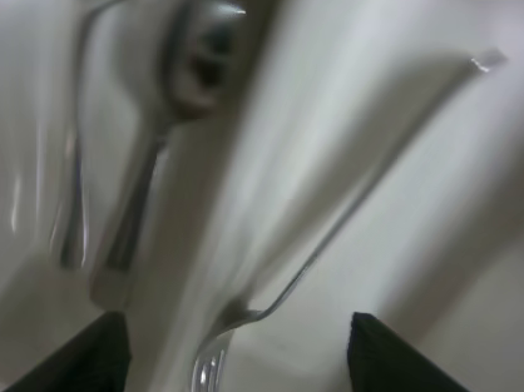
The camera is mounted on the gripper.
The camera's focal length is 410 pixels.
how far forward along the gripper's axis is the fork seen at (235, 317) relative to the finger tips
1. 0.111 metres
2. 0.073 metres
2
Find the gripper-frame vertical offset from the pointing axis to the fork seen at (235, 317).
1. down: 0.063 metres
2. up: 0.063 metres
1
